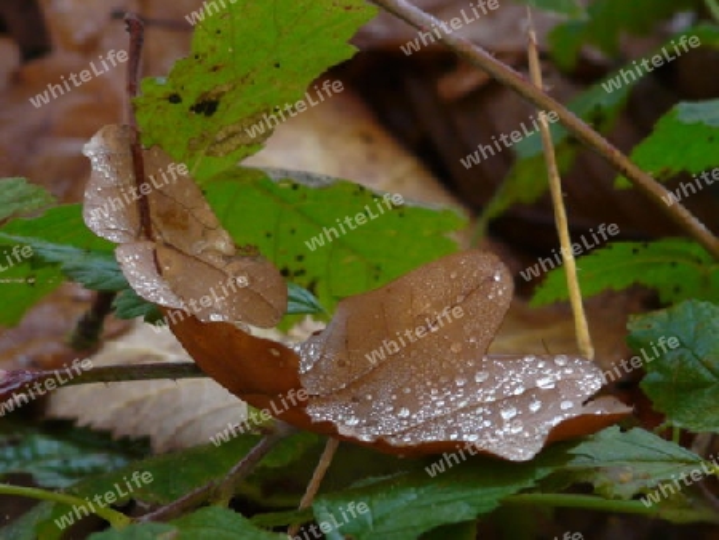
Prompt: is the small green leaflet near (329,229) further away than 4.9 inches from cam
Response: Yes.

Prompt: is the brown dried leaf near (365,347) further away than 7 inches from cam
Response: Yes.

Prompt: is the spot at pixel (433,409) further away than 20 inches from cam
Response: No.

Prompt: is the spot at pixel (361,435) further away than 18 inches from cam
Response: No.

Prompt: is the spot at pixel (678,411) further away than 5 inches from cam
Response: Yes.

